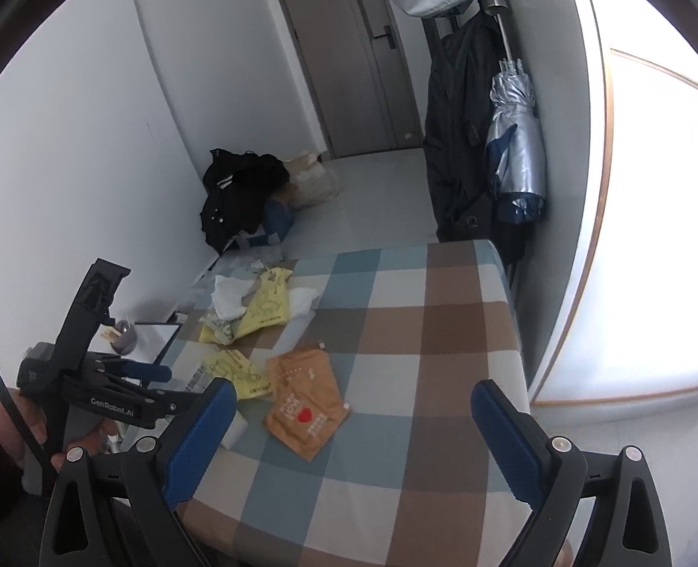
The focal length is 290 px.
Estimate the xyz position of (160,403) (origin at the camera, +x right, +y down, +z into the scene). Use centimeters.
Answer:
(-13.3, 8.2, 16.3)

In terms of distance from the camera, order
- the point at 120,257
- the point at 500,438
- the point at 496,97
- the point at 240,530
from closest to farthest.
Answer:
the point at 500,438 < the point at 240,530 < the point at 496,97 < the point at 120,257

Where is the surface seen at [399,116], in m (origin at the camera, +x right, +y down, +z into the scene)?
(0.406, -1.376, 2.116)

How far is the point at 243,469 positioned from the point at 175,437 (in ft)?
0.660

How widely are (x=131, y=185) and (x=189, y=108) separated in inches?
21.43

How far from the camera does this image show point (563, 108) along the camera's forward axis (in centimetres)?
20.0

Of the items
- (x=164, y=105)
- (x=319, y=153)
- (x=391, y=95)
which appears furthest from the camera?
(x=319, y=153)

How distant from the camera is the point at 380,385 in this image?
0.827 ft

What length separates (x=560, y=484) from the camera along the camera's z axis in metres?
0.045

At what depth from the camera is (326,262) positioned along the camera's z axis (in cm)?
42.3

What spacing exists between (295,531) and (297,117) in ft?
8.280

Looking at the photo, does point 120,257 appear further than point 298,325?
Yes

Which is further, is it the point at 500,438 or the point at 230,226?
the point at 230,226

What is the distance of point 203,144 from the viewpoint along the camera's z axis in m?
1.267

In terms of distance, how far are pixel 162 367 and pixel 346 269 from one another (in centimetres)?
26.2

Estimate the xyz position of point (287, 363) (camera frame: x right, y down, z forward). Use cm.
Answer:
(-5.9, 7.7, 27.3)

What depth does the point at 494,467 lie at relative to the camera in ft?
0.537

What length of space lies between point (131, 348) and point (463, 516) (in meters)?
1.001

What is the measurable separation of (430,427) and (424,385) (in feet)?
0.134

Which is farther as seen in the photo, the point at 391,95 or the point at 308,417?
the point at 391,95

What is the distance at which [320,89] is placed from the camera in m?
2.110

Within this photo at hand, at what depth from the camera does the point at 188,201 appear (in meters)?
1.195

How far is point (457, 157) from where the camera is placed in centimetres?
38.3
